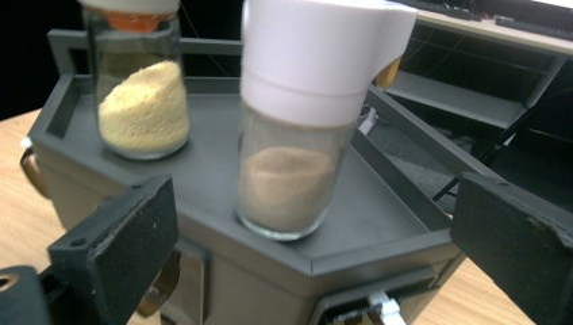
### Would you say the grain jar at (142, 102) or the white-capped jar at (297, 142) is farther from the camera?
the grain jar

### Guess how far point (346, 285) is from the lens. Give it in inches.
around 5.4 in

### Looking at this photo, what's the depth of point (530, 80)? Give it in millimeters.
around 1829 mm

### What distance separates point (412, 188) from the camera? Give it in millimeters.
around 210 mm

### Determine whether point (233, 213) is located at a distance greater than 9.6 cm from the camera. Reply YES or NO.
YES

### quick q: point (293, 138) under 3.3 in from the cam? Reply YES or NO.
NO

